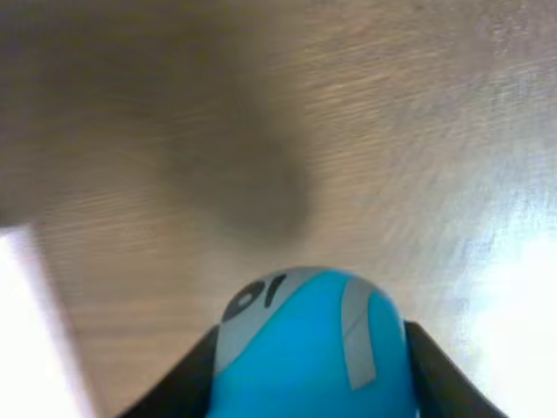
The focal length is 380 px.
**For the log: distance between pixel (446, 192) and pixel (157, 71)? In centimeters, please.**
roughly 11.7 cm

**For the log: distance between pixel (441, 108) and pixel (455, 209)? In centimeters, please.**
roughly 3.7 cm

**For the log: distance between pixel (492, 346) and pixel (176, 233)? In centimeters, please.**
roughly 14.0 cm

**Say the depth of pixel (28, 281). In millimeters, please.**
roughly 183 mm

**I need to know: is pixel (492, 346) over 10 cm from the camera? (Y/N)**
Y

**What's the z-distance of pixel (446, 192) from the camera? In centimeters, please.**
roughly 13.3 cm

